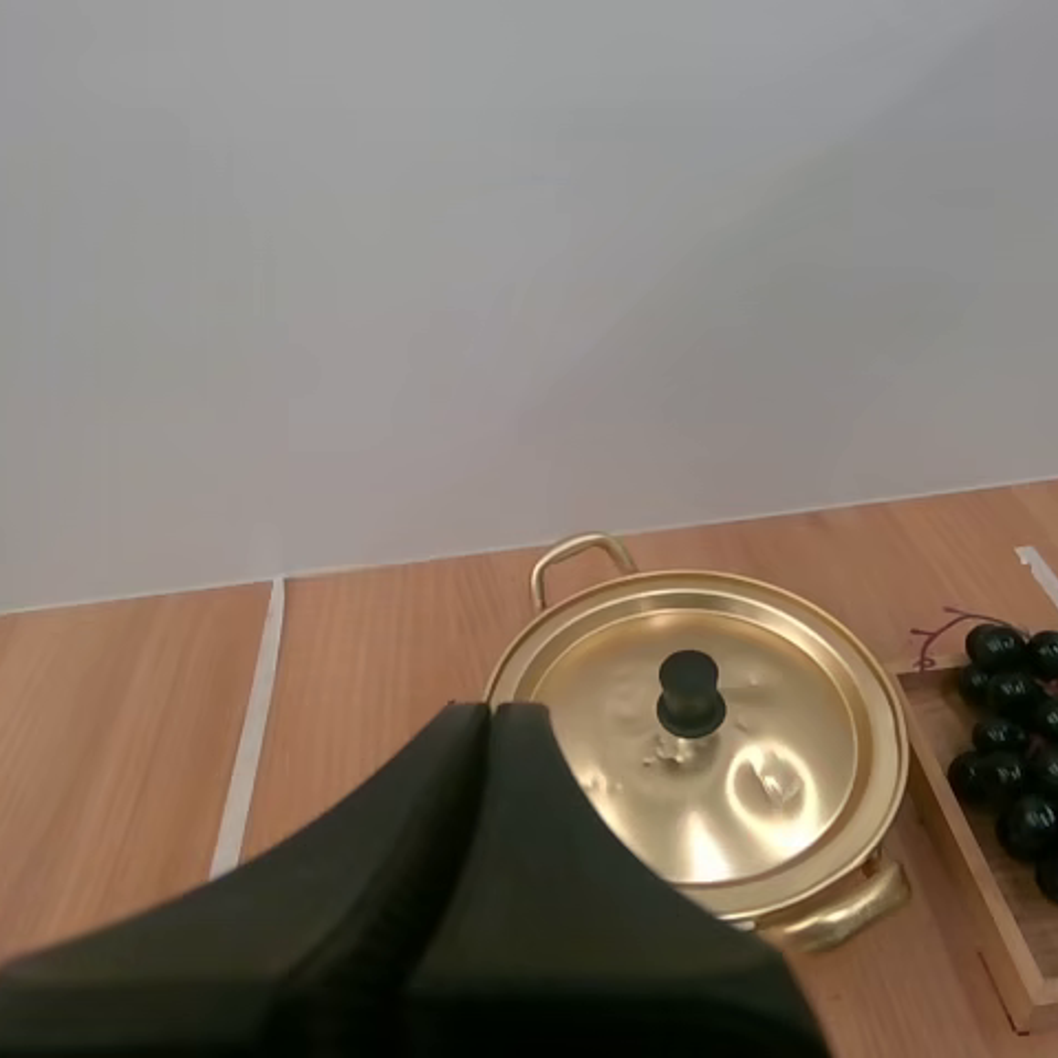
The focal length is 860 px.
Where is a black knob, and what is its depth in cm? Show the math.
Position in the image: (688, 688)
Endpoints: (692, 651), (692, 739)
Size in the image = 739 - 651 = 88 px
Physical size ≈ 3.5 cm
Depth = focal length × physical size / size in the image = 860 × 3.5 / 88 = 34.2 cm
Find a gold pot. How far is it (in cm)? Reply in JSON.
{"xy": [704, 739], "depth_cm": 33.3}
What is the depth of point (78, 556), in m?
0.505
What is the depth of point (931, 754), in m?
0.379
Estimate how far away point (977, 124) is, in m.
0.405
